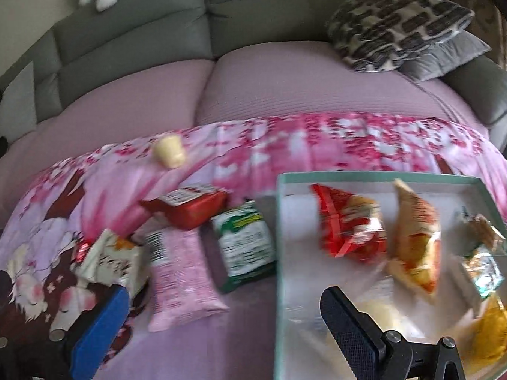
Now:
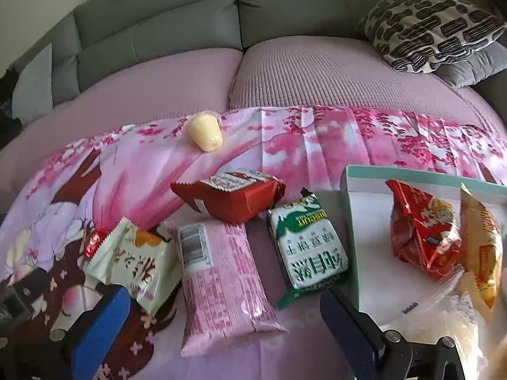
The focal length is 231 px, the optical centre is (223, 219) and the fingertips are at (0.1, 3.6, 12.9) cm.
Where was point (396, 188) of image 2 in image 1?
[319, 191]
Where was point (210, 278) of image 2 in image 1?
[166, 271]
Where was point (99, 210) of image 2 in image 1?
[86, 223]
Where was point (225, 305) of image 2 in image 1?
[176, 290]
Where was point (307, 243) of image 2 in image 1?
[242, 240]
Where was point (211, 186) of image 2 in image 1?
[165, 201]
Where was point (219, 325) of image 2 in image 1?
[172, 305]
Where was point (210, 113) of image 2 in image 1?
[174, 133]
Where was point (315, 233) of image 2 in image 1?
[249, 232]
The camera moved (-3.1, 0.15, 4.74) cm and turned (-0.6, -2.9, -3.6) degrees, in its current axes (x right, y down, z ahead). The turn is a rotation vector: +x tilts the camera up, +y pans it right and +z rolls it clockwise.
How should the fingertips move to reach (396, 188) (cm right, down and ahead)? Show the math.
Same point in image 1: (319, 191)
Lens distortion: too large to triangulate
Depth by eye ≈ 12.6 cm
Right of the camera ≈ 11.9 cm
Down from the camera ≈ -2.1 cm
Offset = (right, down, depth) − fingertips = (11.9, -2.1, 12.6) − (0.1, 3.6, 12.9) = (11.8, -5.7, -0.3) cm
Would closing now pinch that exact spot? no
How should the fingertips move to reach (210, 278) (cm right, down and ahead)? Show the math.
Same point in image 1: (166, 271)
Lens distortion: small
Corrected for the turn = (166, 271) rotated by (0.6, 2.9, 3.6) degrees = (175, 265)
Shift in x = 175 − 210 = -35 px
Pixels from centre = 175 − 223 = -48 px
Depth = (focal length × move right − pixels from centre × move ahead) / shift = (231 × (-3.1) − (-48) × 4.74) / (-35) = (-716.1 − (-227.52)) / (-35) = -488.58 / (-35) = 14.0 cm
Right of the camera ≈ -0.8 cm
Down from the camera ≈ 3.7 cm
Offset = (right, down, depth) − fingertips = (-0.8, 3.7, 14.0) − (0.1, 3.6, 12.9) = (-0.9, 0.1, 1.1) cm
Would closing now pinch that exact spot? maybe
